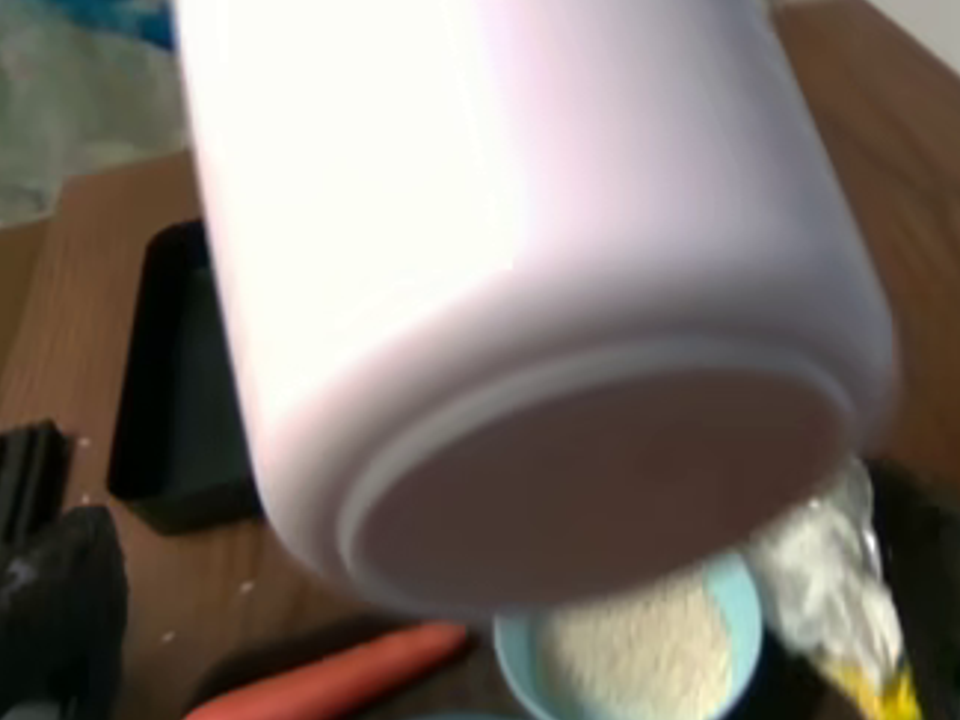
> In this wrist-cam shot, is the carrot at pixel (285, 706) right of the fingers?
no
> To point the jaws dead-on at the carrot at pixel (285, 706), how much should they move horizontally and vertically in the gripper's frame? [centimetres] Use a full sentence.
To center the carrot at pixel (285, 706) on the tool axis, the gripper moves 10.4 centimetres left and 31.9 centimetres down.
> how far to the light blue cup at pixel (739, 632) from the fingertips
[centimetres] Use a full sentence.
The separation between the fingertips and the light blue cup at pixel (739, 632) measures 37.9 centimetres.
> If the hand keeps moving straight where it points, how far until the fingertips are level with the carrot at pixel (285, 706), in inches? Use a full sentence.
Only counting the approach direction, the carrot at pixel (285, 706) is forward of the fingertip plane by 9.6 inches.
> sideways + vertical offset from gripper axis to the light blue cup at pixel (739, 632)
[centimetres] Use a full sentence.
The sideways and vertical offset from the gripper's axis to the light blue cup at pixel (739, 632) is 10.4 centimetres right and 27.1 centimetres down.
